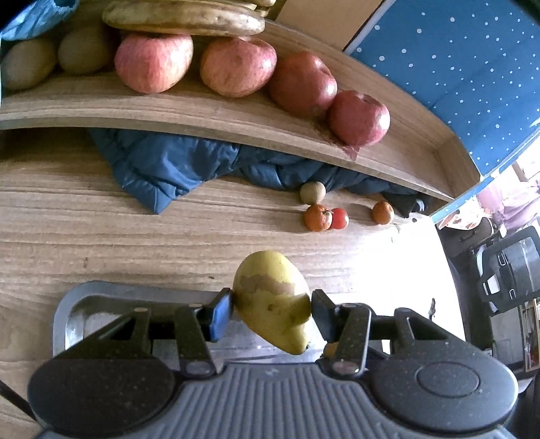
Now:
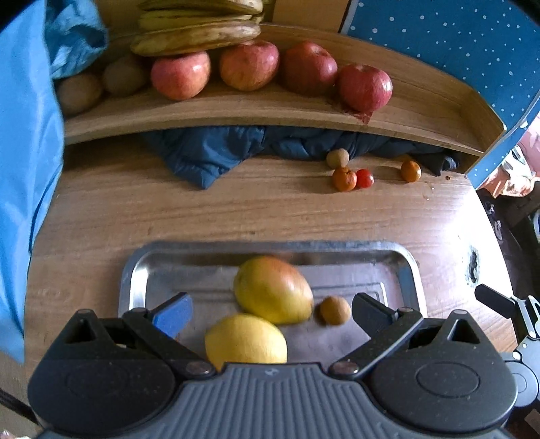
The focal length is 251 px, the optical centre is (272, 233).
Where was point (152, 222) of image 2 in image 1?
[89, 249]
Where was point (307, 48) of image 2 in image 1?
[310, 61]
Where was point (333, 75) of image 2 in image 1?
[332, 100]
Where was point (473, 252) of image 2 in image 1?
[433, 299]
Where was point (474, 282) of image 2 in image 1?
hidden
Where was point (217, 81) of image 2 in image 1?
[193, 78]
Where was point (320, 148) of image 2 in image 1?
[296, 178]
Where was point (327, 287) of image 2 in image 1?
hidden
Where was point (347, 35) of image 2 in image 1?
[351, 55]
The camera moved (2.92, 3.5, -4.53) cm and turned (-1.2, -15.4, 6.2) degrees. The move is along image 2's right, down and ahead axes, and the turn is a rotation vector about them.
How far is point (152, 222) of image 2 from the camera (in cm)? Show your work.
In image 1: (89, 249)
Lens distortion: too large to triangulate
Depth ≈ 24.2 cm
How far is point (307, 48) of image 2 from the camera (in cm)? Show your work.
In image 1: (310, 61)
Lens distortion: too large to triangulate
Depth ≈ 22.2 cm
